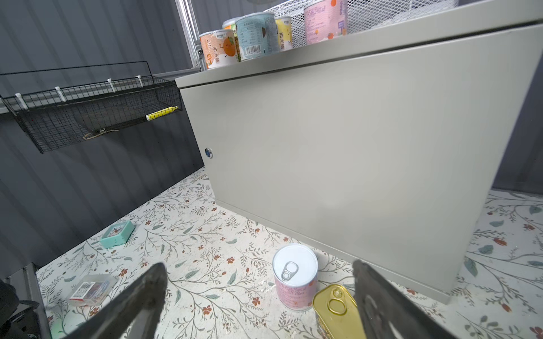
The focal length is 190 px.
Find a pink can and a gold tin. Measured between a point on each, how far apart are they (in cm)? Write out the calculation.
Pink can: at (295, 264), depth ≈ 31.2 cm
Gold tin: at (334, 304), depth ≈ 26.3 cm
Offset in the image plane ≈ 5.4 cm
Depth offset = 31.2 - 26.3 = 4.9 cm
Distance = √(offset in the image plane² + depth offset²) = √(5.4² + 4.9²) = 7.3 cm
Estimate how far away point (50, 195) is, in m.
0.541
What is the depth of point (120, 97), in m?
0.630
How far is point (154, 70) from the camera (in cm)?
71.3
